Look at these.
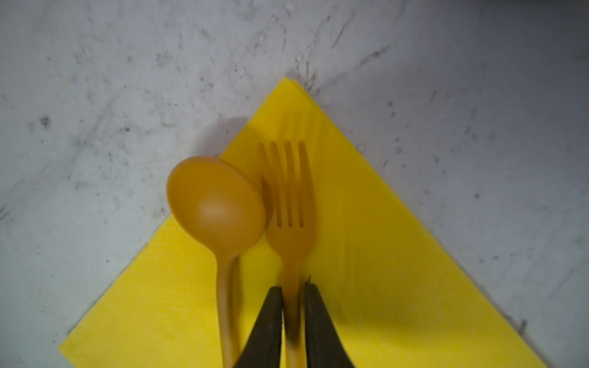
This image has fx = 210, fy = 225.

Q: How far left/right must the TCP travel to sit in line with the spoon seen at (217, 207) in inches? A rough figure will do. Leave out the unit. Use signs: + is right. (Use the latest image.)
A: -1
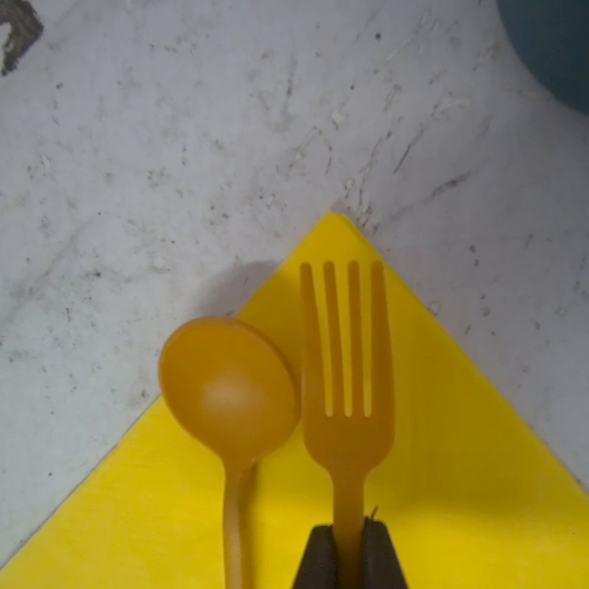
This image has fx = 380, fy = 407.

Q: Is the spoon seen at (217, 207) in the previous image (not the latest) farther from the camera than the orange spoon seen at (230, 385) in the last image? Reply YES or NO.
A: NO
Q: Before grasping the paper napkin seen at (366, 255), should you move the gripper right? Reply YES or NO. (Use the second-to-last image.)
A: YES
